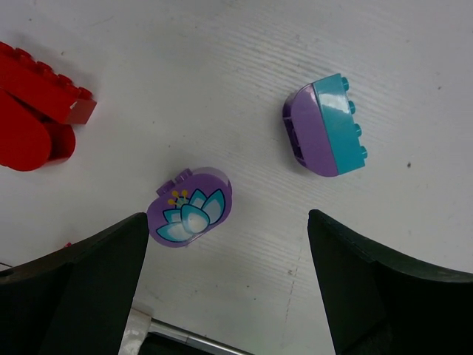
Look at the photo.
The forward distance from the fingertips along the approach axis to the purple-and-teal lego @ <324, 133> is 6 cm.
The side-to-side move that centers the gripper on the purple lego @ <303, 118> is 5 cm to the right.
The left/right displacement of the teal lego @ <344, 132> relative to the tool tip is 7 cm to the right.
The separation between the fingertips and the red lego @ <41, 103> measures 14 cm.
The range from the camera to the purple lego @ <303, 118> is 19 cm.
I need to move sideways to line up with the purple-and-teal lego @ <324, 133>, and the move is 6 cm to the right.
Projected onto the approach axis, the distance from the fingertips to the teal lego @ <344, 132> comes to 6 cm.
